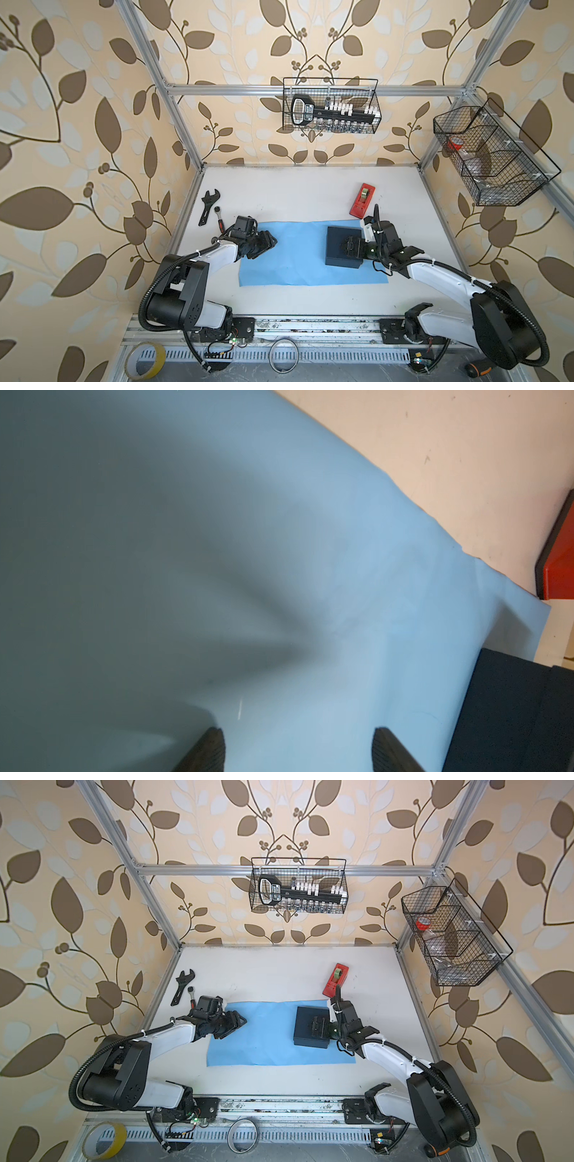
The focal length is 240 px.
(1) How far is the box at column 515, row 725 in front of your fingers, counting only the gripper's forward direction?
Solution: Around 2.8 in
(2) How much do the fingers need to go left or right to get in line with the box at column 515, row 725?
Solution: Right: 7.1 in
